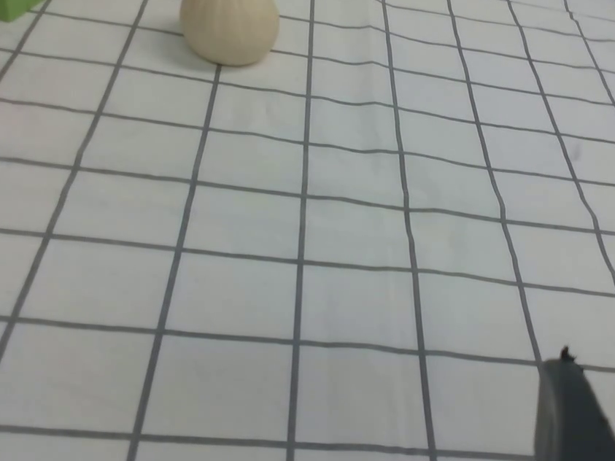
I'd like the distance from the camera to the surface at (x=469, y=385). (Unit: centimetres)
24.0 cm

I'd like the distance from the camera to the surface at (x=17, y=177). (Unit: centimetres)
28.9 cm

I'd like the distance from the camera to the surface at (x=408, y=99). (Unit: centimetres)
36.9 cm

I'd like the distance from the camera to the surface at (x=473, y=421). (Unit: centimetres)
22.9 cm

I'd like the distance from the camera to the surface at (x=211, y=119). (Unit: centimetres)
33.3 cm

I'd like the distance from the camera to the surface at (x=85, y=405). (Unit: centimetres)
22.0 cm

